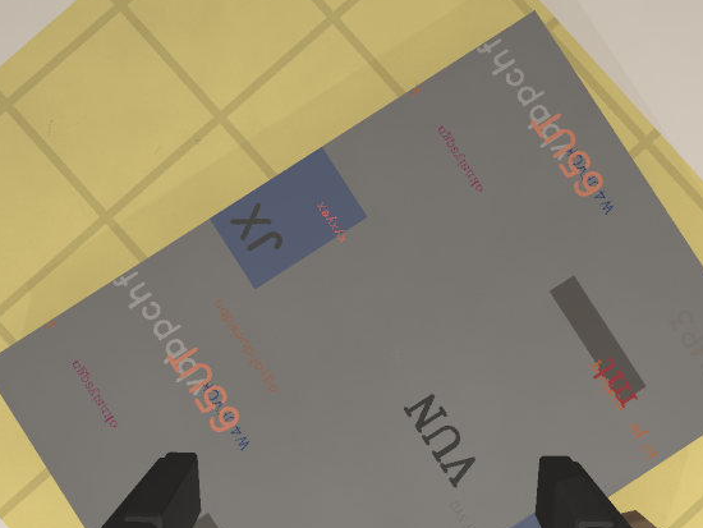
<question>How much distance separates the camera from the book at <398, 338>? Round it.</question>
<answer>0.18 meters or so.</answer>
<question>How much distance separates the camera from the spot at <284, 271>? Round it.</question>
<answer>0.18 meters or so.</answer>
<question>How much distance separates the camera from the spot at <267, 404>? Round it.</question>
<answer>0.18 meters or so.</answer>
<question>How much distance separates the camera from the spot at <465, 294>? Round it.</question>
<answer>0.18 meters or so.</answer>
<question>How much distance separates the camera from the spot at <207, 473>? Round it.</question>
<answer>0.18 meters or so.</answer>
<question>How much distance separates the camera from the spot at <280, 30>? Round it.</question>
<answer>0.20 meters or so.</answer>
